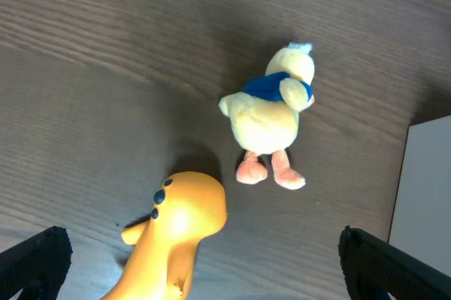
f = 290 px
Which way, left or right, would the orange toy near (188,216) travel in the picture if someone kicked it straight away from the fuzzy cloth duck near (264,108)?

left

Which direction should a lid resting on the fuzzy cloth duck near (264,108) be shifted in the image to cover the orange toy near (188,216) instead, right or left?

left

After a quarter turn clockwise of the image, which of the orange toy near (188,216) or the fuzzy cloth duck near (264,108) lies closer to the right edge?

the fuzzy cloth duck

